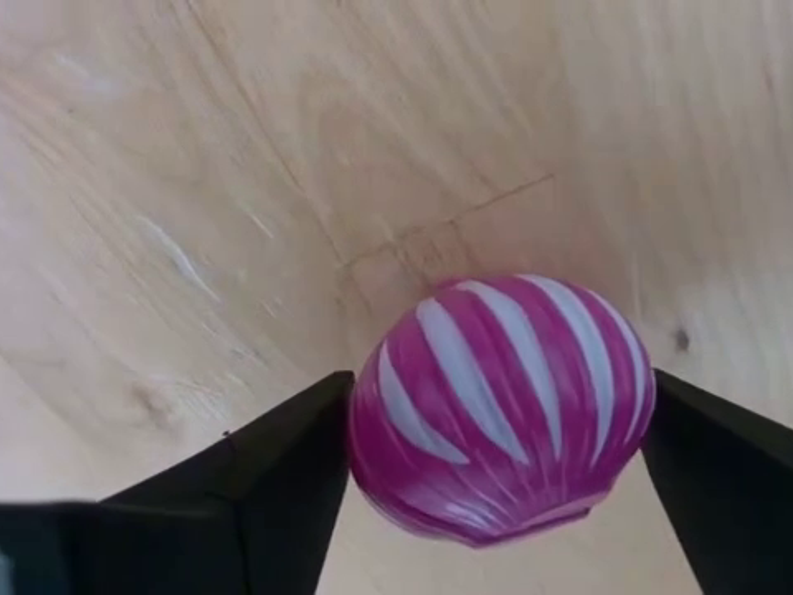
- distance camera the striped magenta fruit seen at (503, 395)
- 76 millimetres
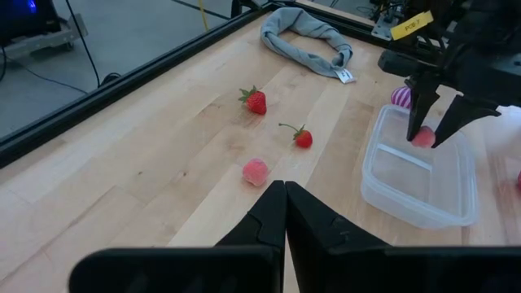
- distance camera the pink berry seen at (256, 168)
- 314 millimetres
